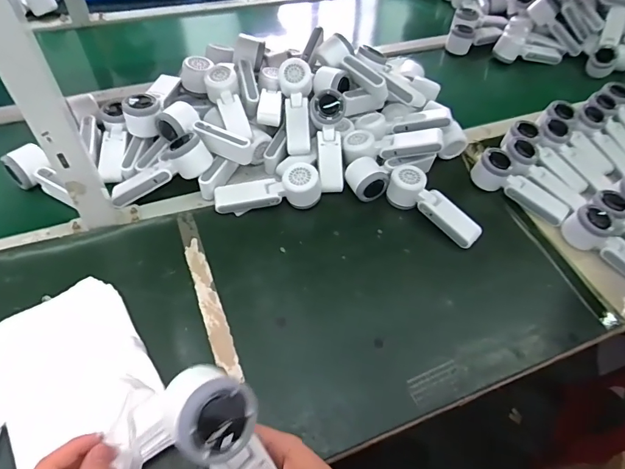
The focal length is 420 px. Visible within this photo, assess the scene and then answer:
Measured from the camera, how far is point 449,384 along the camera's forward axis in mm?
523

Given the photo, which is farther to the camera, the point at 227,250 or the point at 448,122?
the point at 448,122

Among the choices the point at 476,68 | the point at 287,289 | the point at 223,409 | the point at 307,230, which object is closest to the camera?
the point at 223,409

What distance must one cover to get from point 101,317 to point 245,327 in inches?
6.90

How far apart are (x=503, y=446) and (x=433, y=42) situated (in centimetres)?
111.5

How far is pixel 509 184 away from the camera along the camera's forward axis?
70.4 centimetres

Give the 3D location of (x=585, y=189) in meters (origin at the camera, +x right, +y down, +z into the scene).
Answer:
(0.458, -0.076, 0.704)

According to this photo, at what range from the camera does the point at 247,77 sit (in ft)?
2.45

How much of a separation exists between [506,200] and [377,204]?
9.27 inches

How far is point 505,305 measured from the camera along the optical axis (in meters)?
0.61

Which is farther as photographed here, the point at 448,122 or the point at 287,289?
the point at 448,122

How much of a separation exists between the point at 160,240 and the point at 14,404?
0.26m

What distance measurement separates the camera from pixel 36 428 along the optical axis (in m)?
0.42

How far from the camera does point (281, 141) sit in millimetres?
718

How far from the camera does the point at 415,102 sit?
722 millimetres

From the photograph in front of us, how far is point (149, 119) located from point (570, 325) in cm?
71.5

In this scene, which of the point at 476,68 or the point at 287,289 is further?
the point at 476,68

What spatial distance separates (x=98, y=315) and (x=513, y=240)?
1.999 ft

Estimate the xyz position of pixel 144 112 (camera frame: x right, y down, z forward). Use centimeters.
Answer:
(-27.4, -19.8, 68.3)

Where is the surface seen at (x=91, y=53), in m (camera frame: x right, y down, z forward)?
(-0.559, -0.456, 1.058)

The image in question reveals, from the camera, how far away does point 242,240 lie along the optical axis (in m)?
0.64

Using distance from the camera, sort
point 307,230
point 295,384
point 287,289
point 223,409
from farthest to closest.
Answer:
point 307,230, point 287,289, point 295,384, point 223,409

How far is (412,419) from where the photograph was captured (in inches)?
19.43
